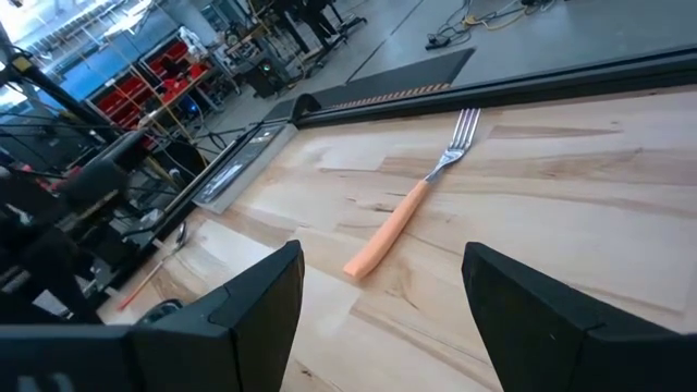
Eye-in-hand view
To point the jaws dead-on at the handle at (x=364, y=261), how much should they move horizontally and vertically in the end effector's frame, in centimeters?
Left: 0.3 cm and down: 9.4 cm.

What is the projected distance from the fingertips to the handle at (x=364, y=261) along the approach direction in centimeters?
15.8 cm.

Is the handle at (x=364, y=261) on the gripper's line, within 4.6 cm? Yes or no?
No.

